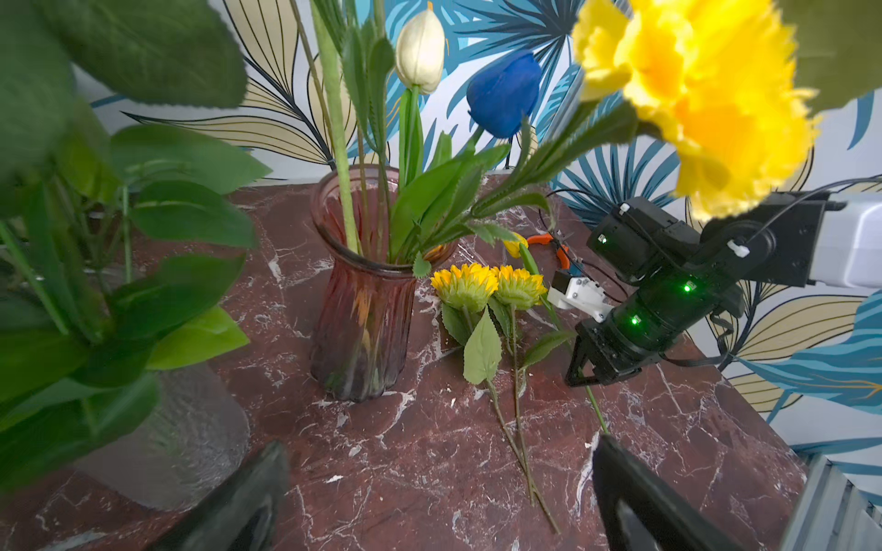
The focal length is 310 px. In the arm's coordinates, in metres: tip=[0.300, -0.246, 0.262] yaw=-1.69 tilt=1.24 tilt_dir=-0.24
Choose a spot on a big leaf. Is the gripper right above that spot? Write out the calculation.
Big leaf: at (157, 152)
Spot straight below the gripper: (346, 534)
Error right in the image ≈ -0.134 m
Error up in the image ≈ 0.106 m
Image right, in the arm's axes = (cos(yaw), sin(yaw)) = (cos(-1.69), sin(-1.69)) = (-0.119, -0.993)
Image up, in the arm's axes = (-sin(yaw), cos(yaw)) = (0.993, -0.119)
Move = error right · image right + error up · image up = -0.134 · (-0.119, -0.993) + 0.106 · (0.993, -0.119) = (0.121, 0.120) m
Target = tip + move = (0.300, -0.246) + (0.121, 0.120) = (0.421, -0.126) m
Length of the move = √(0.121² + 0.120²) = 0.170 m
Lined up (within 0.02 m)? 0.170 ≥ 0.02, so no
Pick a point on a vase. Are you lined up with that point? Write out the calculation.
Vase: at (363, 328)
Spot straight below the gripper: (346, 534)
Error right in the image ≈ -0.024 m (measured in the arm's xy plane; from this camera angle, the point appears right of the landing spot)
Error up in the image ≈ 0.110 m
Image right, in the arm's axes = (cos(yaw), sin(yaw)) = (cos(-1.69), sin(-1.69)) = (-0.119, -0.993)
Image up, in the arm's axes = (-sin(yaw), cos(yaw)) = (0.993, -0.119)
Move = error right · image right + error up · image up = -0.024 · (-0.119, -0.993) + 0.110 · (0.993, -0.119) = (0.112, 0.011) m
Target = tip + move = (0.300, -0.246) + (0.112, 0.011) = (0.412, -0.235) m
Length of the move = √(0.112² + 0.011²) = 0.113 m
Lined up (within 0.02 m)? 0.113 ≥ 0.02, so no
